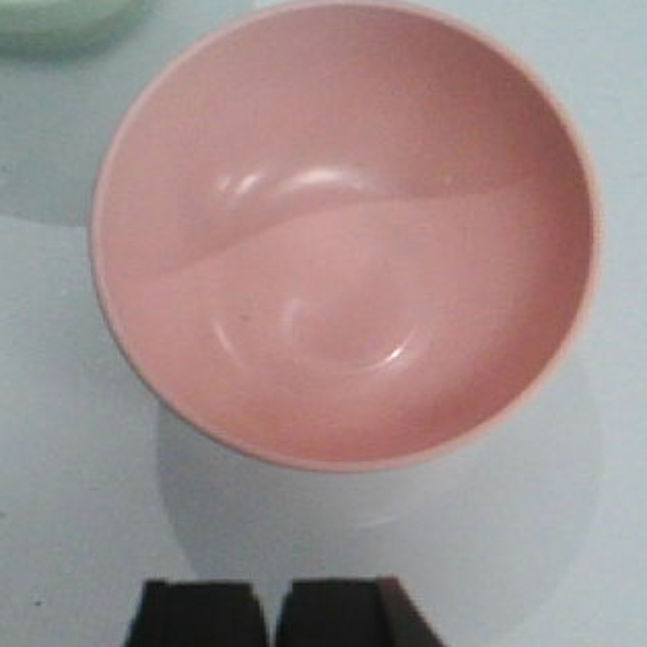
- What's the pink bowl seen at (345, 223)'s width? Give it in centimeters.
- 13.5cm
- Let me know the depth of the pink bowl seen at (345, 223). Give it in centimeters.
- 31.9cm
